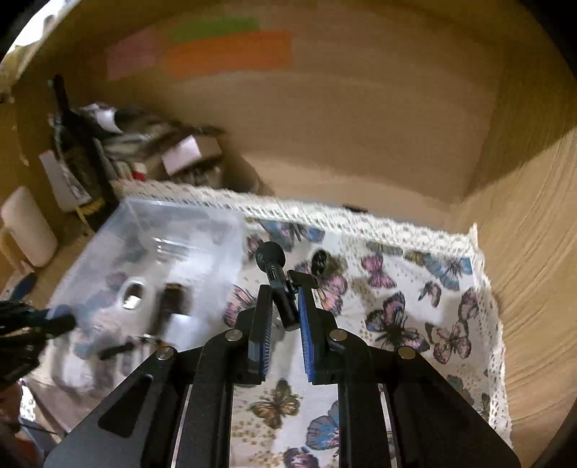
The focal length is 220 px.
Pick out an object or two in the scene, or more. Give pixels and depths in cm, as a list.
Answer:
- bin (152, 245): 27.3 cm
- small black microphone (276, 277): 13.9 cm

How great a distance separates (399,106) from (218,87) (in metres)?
0.27

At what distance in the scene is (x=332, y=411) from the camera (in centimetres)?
14.9

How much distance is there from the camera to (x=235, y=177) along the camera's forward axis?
377 millimetres

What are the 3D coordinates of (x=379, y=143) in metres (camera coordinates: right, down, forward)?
(0.144, -0.141, 0.286)

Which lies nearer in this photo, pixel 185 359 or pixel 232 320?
pixel 185 359

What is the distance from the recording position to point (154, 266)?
25.1cm

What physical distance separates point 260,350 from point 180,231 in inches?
10.10

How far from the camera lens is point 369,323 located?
21.1cm

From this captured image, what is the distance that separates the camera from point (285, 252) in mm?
276

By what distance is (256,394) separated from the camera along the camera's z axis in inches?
6.32

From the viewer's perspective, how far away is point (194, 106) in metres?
0.30

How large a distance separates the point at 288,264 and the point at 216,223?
0.12 meters

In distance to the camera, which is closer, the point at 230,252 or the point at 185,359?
the point at 185,359

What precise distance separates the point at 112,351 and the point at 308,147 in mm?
379

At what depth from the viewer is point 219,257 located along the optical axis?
0.868ft

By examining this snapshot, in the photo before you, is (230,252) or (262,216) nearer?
(230,252)

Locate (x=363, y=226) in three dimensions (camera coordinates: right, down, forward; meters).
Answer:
(0.112, -0.018, 0.295)
